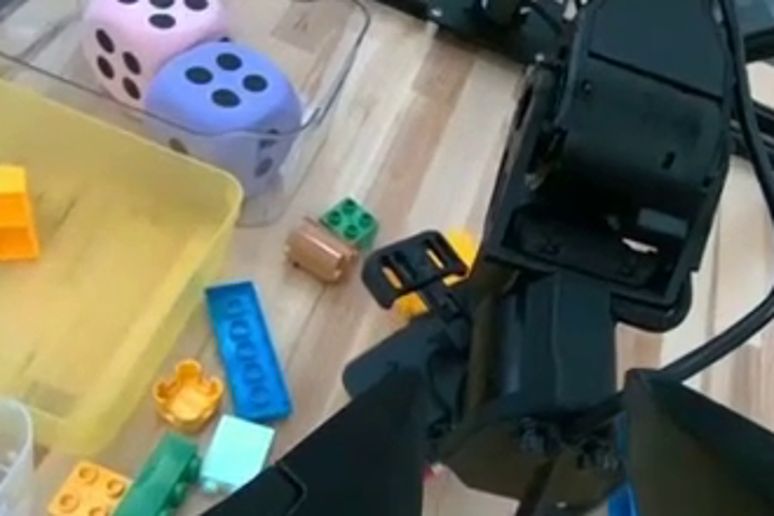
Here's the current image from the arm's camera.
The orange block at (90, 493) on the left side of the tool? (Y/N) Y
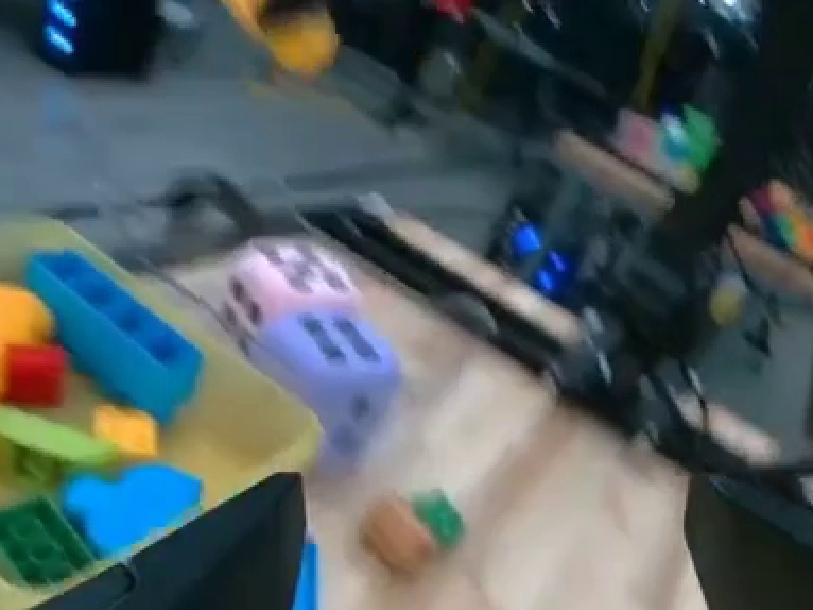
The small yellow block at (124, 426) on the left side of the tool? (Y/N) Y
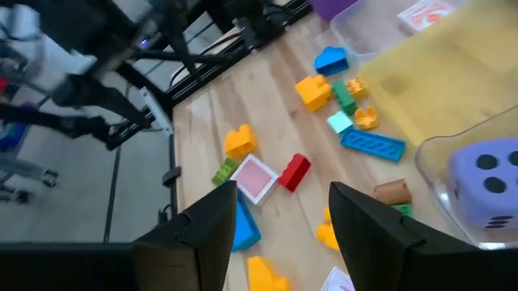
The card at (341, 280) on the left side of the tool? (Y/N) N
